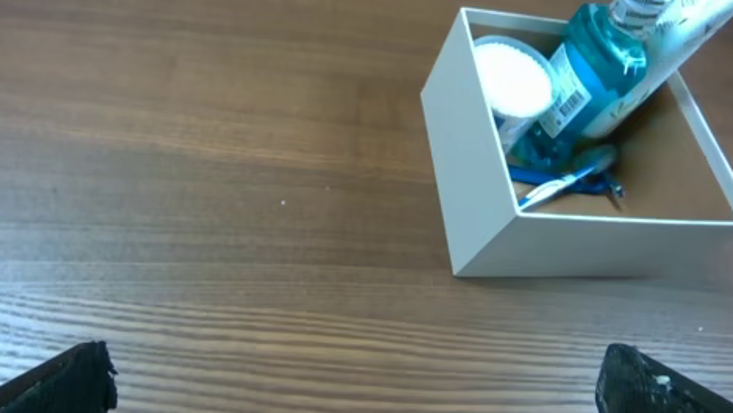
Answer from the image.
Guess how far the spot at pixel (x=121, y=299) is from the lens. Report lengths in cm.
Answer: 32.7 cm.
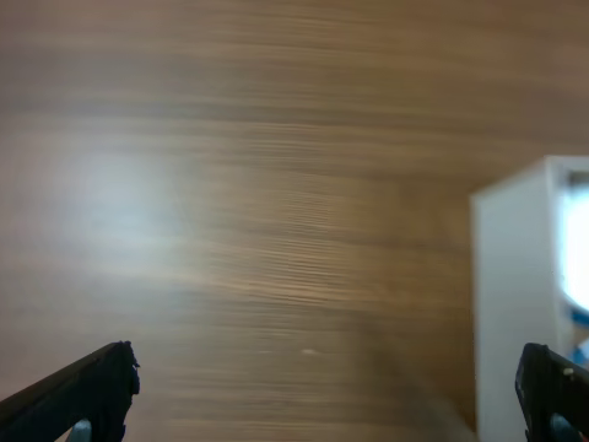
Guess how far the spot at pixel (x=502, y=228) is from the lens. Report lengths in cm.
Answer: 26.5 cm.
